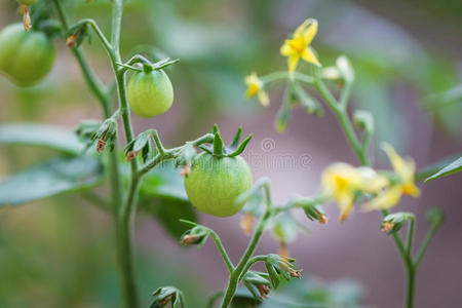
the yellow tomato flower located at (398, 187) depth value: 0.269 m
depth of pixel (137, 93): 0.259 m
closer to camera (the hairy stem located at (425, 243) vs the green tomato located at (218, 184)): The green tomato
